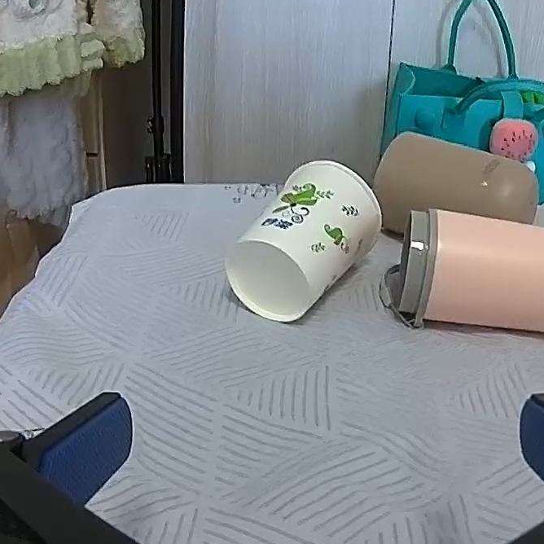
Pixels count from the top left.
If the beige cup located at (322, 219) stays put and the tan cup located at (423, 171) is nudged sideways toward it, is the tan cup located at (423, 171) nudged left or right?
left
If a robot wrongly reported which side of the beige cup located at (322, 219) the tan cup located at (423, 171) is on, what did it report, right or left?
left
